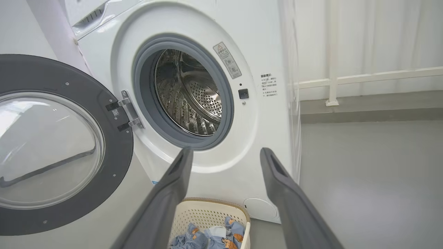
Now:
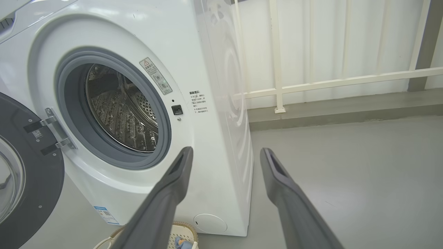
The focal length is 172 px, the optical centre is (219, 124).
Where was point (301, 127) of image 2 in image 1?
[356, 122]
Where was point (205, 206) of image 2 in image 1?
[258, 191]
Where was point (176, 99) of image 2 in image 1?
[244, 83]
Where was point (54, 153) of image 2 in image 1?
[127, 130]
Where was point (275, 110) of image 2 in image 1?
[327, 103]
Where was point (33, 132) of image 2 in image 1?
[112, 111]
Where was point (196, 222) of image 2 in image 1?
[245, 206]
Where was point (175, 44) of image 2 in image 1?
[253, 27]
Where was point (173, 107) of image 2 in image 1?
[239, 91]
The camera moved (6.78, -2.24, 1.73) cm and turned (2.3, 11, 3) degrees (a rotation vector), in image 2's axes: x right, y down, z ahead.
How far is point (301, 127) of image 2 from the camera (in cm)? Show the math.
Match in image 1: (356, 122)
Lens distortion: small
Corrected for the turn = (356, 122) rotated by (-2.3, -11, -3) degrees = (309, 123)
Parallax in x = 309 - 301 = 8 px, too small to triangulate
Estimated depth ≈ 108.6 cm
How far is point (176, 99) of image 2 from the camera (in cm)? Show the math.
Match in image 1: (244, 83)
Lens distortion: small
Corrected for the turn = (244, 83) rotated by (-2.3, -11, -3) degrees = (209, 90)
Parallax in x = 209 - 176 = 33 px
Pixels from centre = 209 - 219 = -10 px
Depth = (focal length · move right - pixels from centre · move ahead) / parallax = (172 · 6.78 - (-10) · 1.73) / 33 = (1166.16 - (-17.3)) / 33 = 1183.46 / 33 = 35.9 cm
